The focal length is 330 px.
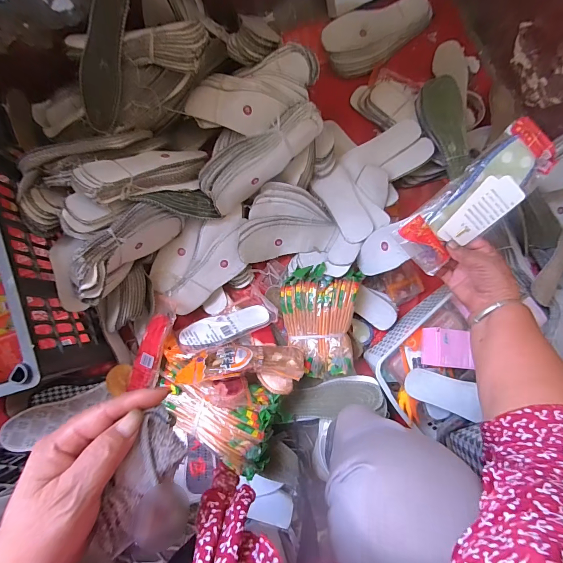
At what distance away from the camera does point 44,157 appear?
505 mm

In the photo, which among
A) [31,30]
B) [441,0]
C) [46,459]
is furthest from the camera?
[441,0]

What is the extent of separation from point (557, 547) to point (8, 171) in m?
0.708

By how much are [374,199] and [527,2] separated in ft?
1.467

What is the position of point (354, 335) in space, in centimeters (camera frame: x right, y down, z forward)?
(14.8, 11.2, 67.5)

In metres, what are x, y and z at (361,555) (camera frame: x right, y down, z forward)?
(0.065, 0.224, 0.261)

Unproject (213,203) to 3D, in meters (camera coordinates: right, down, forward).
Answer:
(-0.122, -0.138, 0.592)

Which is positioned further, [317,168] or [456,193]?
[317,168]

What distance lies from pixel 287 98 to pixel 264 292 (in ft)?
1.166

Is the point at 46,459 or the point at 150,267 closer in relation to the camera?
the point at 46,459

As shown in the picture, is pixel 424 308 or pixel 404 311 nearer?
pixel 424 308

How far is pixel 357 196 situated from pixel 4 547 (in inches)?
25.72

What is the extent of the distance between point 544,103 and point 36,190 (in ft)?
3.113

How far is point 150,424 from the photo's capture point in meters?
0.226

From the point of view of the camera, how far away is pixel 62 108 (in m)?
0.625

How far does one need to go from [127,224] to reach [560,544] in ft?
1.905

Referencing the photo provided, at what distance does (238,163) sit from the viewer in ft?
1.898

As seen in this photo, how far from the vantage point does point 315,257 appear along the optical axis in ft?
2.246

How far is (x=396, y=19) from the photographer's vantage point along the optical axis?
0.734 meters

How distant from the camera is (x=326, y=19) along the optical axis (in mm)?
778

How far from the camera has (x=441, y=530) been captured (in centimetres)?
22.9

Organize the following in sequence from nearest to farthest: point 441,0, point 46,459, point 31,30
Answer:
point 46,459 → point 31,30 → point 441,0

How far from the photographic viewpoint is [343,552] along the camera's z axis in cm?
28.3
